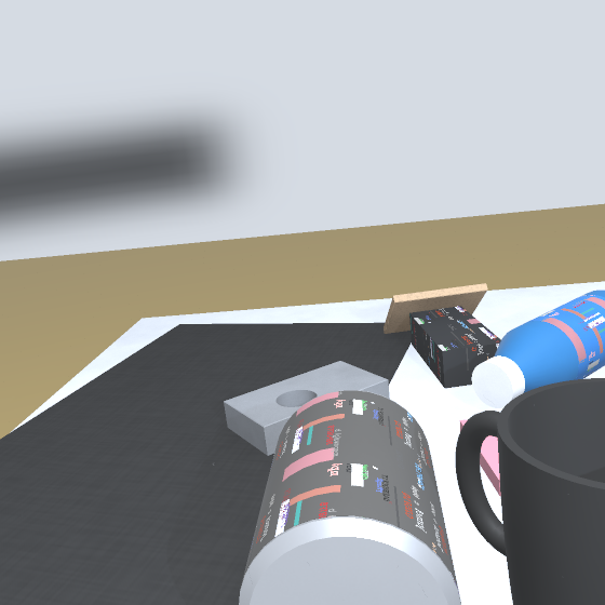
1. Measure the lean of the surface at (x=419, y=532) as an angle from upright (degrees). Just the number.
47
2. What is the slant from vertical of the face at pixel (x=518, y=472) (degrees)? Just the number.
0
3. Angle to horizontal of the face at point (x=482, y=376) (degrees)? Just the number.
90
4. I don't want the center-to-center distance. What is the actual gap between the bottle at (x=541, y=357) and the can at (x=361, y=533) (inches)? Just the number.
4.3
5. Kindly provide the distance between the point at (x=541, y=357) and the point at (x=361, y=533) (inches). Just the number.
9.8
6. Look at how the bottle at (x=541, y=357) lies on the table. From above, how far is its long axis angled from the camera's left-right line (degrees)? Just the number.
40
